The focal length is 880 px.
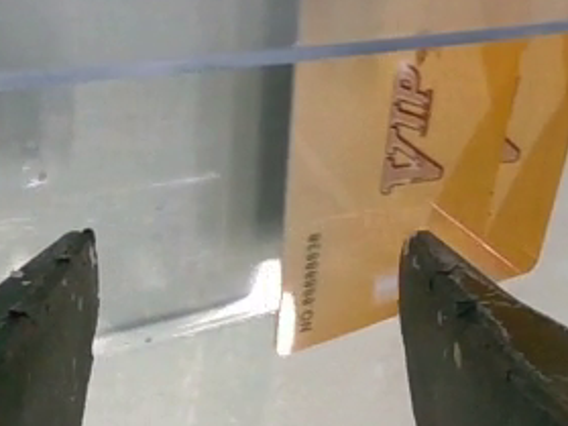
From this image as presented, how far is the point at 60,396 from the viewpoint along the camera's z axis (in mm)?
119

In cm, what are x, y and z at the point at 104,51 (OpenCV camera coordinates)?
(-3.1, -2.8, 15.0)

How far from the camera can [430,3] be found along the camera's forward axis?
17.9 cm

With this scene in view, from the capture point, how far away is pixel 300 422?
0.767ft

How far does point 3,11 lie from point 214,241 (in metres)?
0.07

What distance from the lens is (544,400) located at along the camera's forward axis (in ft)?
0.27

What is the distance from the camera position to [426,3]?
17.8cm

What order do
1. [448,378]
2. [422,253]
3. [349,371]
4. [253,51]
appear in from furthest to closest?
[349,371]
[253,51]
[422,253]
[448,378]

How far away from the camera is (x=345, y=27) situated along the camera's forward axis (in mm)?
172

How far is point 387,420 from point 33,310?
0.17m

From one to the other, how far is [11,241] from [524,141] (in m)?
0.11

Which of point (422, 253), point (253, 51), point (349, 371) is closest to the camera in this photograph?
point (422, 253)

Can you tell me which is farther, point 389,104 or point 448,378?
point 389,104

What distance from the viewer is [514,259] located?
0.21 meters

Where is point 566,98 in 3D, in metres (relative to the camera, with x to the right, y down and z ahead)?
(0.063, -0.026, 0.195)

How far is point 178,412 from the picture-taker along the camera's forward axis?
0.680 feet

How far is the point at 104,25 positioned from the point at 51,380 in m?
0.06

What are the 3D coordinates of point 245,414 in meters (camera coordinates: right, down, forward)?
(-0.010, 0.049, 0.220)

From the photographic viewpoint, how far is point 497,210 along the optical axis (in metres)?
0.20

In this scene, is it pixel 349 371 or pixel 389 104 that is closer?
pixel 389 104

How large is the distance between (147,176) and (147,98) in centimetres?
1.6
